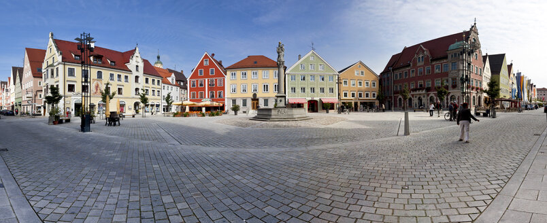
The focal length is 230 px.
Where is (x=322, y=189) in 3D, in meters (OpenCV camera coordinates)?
(0.84, 1.32, 3.88)

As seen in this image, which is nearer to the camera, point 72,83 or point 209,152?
point 209,152

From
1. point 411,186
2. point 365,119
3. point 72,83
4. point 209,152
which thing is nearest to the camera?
point 411,186

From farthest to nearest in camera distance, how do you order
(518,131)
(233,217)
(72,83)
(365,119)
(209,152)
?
(72,83), (365,119), (518,131), (209,152), (233,217)

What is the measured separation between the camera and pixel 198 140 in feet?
32.1

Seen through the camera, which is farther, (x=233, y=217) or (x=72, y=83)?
(x=72, y=83)

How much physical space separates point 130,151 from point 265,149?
4.40 metres

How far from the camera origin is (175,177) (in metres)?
4.64

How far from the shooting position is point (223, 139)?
9.89m

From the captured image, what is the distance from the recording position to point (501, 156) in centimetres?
608

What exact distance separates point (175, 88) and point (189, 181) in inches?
2684

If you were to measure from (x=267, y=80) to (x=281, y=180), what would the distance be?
46.6 m

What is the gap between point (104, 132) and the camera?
13.3 meters

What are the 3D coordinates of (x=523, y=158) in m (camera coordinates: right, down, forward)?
(6.34, 1.18, 5.80)

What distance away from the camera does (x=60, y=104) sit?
4016cm

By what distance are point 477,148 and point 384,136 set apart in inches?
132

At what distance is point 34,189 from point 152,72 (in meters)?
59.1

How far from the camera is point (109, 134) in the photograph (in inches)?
480

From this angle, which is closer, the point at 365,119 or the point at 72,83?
the point at 365,119

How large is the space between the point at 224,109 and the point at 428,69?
1807 inches

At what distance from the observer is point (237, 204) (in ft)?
11.0

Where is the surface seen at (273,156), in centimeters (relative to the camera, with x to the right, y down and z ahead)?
(-1, 128, 655)

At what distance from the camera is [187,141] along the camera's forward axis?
9641 millimetres
